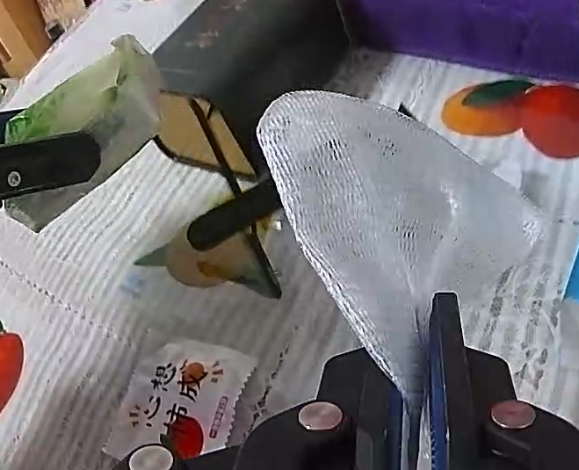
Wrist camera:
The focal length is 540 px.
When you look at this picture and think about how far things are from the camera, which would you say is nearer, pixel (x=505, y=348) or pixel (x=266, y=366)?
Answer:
Pixel (x=505, y=348)
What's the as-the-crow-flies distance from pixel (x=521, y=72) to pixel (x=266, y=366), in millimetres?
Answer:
205mm
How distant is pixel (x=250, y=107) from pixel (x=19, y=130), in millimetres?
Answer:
116mm
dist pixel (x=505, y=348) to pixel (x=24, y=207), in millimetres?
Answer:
196mm
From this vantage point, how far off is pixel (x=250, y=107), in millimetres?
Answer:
267mm
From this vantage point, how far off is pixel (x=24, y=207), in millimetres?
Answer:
198mm
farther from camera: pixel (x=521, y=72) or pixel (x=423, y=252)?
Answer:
Pixel (x=521, y=72)
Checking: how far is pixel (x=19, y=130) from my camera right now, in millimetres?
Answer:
217mm
